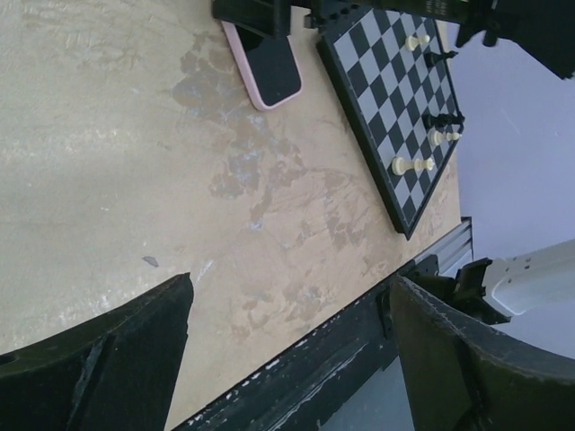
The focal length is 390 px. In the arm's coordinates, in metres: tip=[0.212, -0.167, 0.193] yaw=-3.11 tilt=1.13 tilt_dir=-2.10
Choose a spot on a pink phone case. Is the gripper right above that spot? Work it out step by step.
Pink phone case: pixel (230, 29)
Spot straight below the gripper: (98, 257)
Error right in the image ≈ 0.099 m
Error up in the image ≈ 0.198 m
Image right, in the arm's axes = (cos(yaw), sin(yaw)) = (cos(-3.11), sin(-3.11)) = (-1.000, -0.032)
Image up, in the arm's axes = (-sin(yaw), cos(yaw)) = (0.032, -1.000)
Move = error right × image right + error up × image up = 0.099 × (-1.000, -0.032) + 0.198 × (0.032, -1.000) = (-0.093, -0.201) m
Goal = tip + move = (0.212, -0.167) + (-0.093, -0.201) = (0.119, -0.368) m
Distance to move = √((-0.093)² + (-0.201)²) = 0.221 m
Lined up (within 0.02 m)? 0.221 ≥ 0.02, so no
